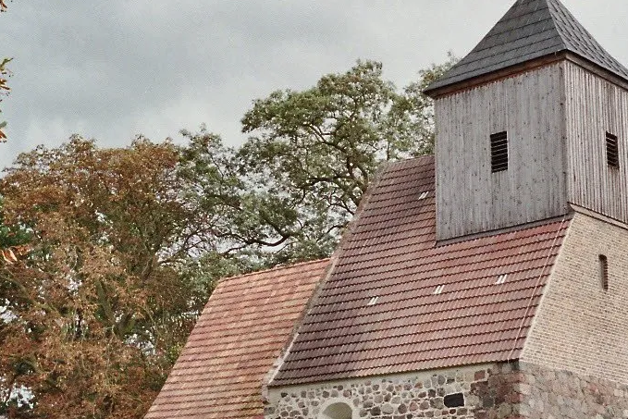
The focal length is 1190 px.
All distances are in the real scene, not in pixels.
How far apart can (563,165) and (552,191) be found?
53 cm

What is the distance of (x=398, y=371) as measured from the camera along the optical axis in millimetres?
20737

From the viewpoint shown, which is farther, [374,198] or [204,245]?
[204,245]

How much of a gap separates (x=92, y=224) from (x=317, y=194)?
6679 millimetres

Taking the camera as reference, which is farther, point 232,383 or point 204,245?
point 204,245

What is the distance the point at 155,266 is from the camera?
118 ft

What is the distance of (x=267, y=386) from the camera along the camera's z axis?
2278 centimetres

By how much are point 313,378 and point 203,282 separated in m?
12.0

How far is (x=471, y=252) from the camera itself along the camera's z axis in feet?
72.0

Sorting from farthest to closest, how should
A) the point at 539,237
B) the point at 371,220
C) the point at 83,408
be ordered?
the point at 83,408 > the point at 371,220 > the point at 539,237

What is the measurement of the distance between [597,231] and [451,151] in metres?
3.44

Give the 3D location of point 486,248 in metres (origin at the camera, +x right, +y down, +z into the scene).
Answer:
(3.18, 0.72, 21.74)

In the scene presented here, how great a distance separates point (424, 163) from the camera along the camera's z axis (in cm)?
2504

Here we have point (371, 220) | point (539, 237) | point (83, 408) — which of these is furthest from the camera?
point (83, 408)

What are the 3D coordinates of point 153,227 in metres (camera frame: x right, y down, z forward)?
(-4.81, 0.58, 36.51)

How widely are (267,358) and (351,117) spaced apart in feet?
37.6

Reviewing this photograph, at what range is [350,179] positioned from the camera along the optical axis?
34942 mm

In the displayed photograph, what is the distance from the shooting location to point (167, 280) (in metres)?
35.0

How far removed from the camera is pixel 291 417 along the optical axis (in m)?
22.3

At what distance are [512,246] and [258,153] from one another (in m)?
15.2

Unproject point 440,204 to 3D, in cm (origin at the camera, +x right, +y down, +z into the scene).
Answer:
(249, -9, 2316)

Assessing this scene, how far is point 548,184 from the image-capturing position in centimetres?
2151

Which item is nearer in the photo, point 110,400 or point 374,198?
point 374,198
